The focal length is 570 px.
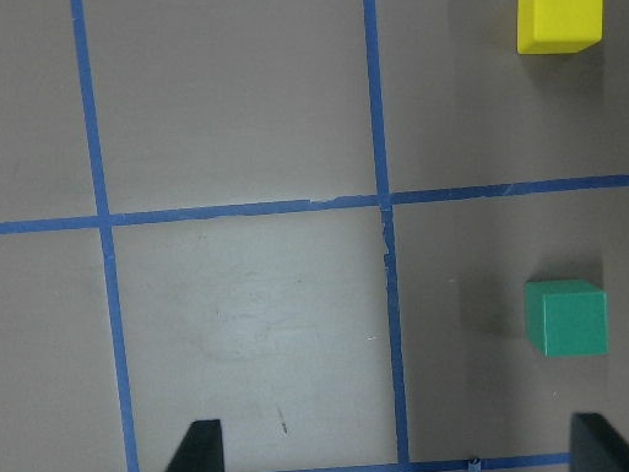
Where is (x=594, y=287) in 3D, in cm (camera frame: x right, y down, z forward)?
(22.4, 4.1, 44.3)

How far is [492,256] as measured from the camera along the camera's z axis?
476 millimetres

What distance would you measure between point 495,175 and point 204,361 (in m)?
0.30

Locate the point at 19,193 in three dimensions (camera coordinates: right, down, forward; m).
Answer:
(-0.253, -0.037, 0.503)

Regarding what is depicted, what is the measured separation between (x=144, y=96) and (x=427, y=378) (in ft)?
1.12

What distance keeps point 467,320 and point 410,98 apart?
0.642 feet

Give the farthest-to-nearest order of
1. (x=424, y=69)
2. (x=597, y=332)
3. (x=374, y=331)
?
(x=374, y=331) → (x=424, y=69) → (x=597, y=332)

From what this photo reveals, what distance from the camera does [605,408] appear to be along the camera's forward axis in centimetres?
48.4

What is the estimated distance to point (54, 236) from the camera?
505 mm

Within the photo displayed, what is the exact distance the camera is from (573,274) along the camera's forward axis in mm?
472

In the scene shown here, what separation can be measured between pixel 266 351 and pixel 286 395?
4.3 centimetres

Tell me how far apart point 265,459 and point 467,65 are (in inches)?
15.13

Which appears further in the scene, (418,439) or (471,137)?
(418,439)

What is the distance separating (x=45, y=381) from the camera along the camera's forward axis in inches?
20.60

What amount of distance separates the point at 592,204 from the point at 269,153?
276 mm

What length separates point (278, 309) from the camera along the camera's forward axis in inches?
19.58

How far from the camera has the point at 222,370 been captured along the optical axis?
0.51 m

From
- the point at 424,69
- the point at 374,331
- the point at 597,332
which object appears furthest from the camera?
the point at 374,331

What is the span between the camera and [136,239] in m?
0.50

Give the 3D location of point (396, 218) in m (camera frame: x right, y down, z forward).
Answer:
(0.070, -0.015, 0.478)

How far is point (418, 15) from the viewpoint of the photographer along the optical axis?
45.6cm

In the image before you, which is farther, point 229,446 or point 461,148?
point 229,446

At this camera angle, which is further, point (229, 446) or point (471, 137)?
point (229, 446)
